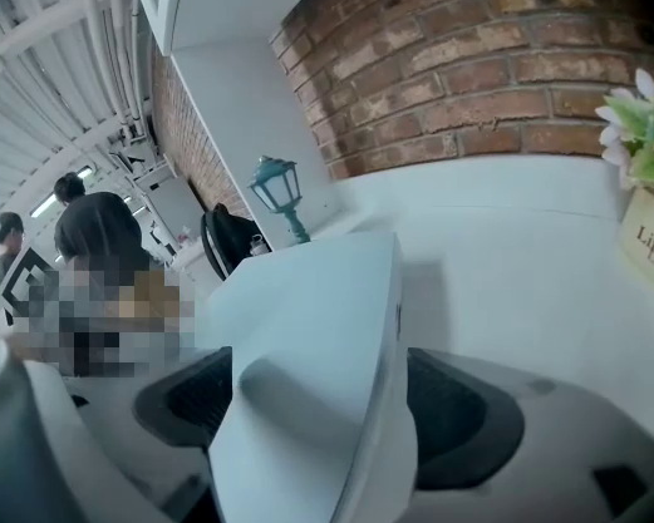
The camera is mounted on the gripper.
Which sits closer to the camera, point 266,192 or point 316,108, in this frame?
point 266,192
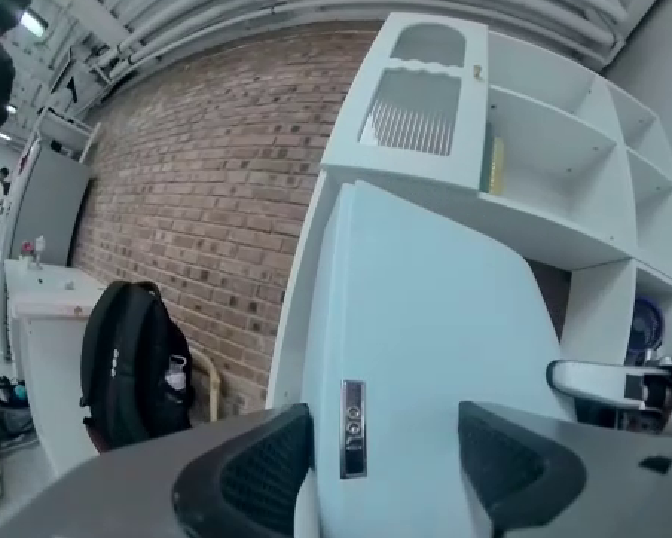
Which sits closer to the camera, point 486,226 or point 428,165, in this frame?
point 428,165
